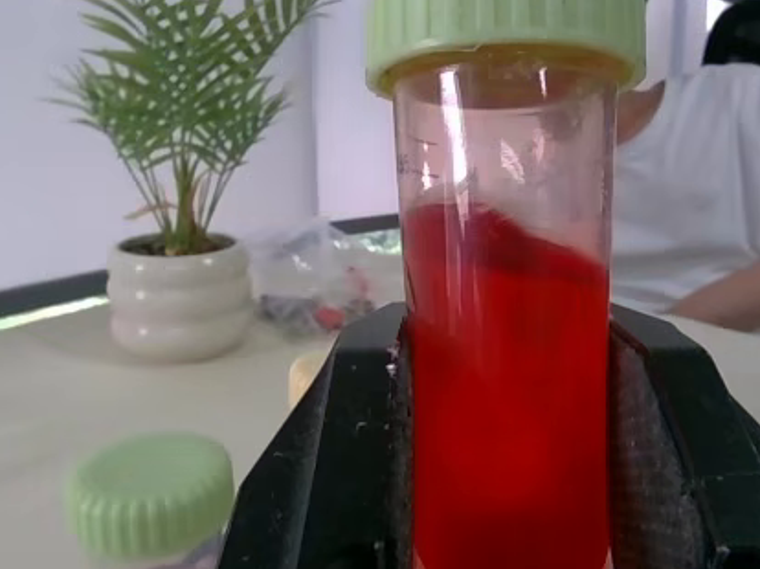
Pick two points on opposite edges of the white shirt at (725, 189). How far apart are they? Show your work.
True size ≈ 25.0 cm
Edges: (682, 79), (754, 260)
Size in pixels = √((754 - 682)² + (260 - 79)²) = 195 px
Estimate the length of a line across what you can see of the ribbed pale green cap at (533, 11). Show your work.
True size ≈ 3.0 cm
Edges: (369, 17), (643, 8)
Size in pixels = √((643 - 369)² + (17 - 8)²) = 274 px
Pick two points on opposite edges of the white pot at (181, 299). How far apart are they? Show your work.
True size ≈ 9.7 cm
Edges: (111, 299), (252, 299)
Size in pixels = 252 - 111 = 141 px
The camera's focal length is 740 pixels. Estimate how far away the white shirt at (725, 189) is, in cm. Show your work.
Depth = focal length · true size / size in pixels = 740 · 25.0 / 195 = 94.9 cm
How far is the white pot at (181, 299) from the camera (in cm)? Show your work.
Depth = focal length · true size / size in pixels = 740 · 9.7 / 141 = 50.9 cm
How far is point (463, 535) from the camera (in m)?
0.084
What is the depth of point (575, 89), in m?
0.078
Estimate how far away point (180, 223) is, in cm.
53.6
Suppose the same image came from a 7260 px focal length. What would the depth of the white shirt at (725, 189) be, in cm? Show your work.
Depth = focal length · true size / size in pixels = 7260 · 25.0 / 195 = 930.8 cm
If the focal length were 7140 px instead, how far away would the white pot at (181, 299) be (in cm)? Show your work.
Depth = focal length · true size / size in pixels = 7140 · 9.7 / 141 = 491.2 cm
